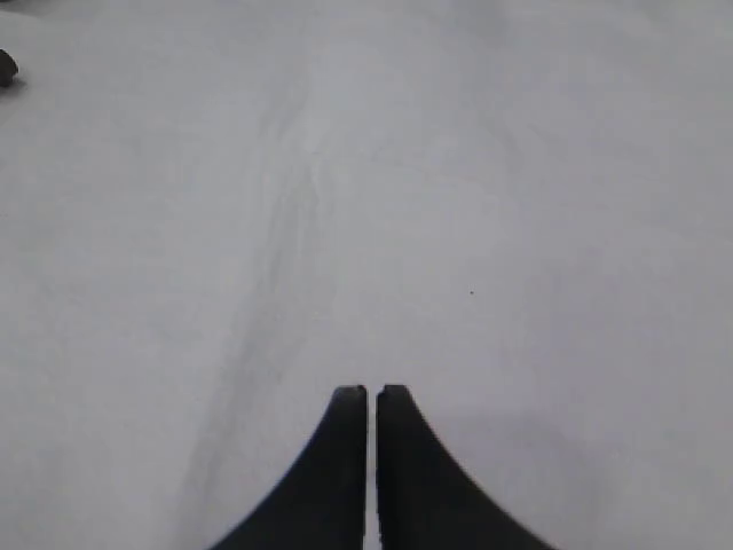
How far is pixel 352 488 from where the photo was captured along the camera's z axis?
0.239 feet

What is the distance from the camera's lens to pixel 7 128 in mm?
276

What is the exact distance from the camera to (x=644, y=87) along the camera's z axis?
16.19 inches

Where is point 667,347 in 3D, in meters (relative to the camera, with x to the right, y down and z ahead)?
(0.145, 0.048, 0.277)

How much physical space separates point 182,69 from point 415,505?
12.29 inches

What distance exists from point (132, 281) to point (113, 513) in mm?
92

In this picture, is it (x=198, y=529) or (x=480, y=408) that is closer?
(x=198, y=529)

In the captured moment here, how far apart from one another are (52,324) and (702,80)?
465mm

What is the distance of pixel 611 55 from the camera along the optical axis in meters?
0.429

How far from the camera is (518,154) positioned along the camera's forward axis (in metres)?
0.340

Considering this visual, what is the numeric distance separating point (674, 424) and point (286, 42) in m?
0.303

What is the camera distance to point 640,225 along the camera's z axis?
1.065 feet

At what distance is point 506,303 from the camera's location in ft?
0.896

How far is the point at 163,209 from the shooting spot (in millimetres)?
265

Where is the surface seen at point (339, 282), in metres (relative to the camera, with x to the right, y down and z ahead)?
(-0.015, 0.015, 0.260)

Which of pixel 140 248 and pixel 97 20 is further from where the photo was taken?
pixel 97 20

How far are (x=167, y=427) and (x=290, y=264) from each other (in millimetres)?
88

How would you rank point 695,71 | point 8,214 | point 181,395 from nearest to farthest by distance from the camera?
point 181,395
point 8,214
point 695,71

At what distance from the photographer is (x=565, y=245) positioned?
11.95 inches

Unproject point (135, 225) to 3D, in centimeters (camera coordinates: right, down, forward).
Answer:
(-10.8, -1.1, 25.7)

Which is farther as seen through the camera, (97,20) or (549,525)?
(97,20)

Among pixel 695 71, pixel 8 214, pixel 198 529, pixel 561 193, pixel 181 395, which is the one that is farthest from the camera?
pixel 695 71

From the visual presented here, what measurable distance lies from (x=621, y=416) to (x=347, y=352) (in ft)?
0.409
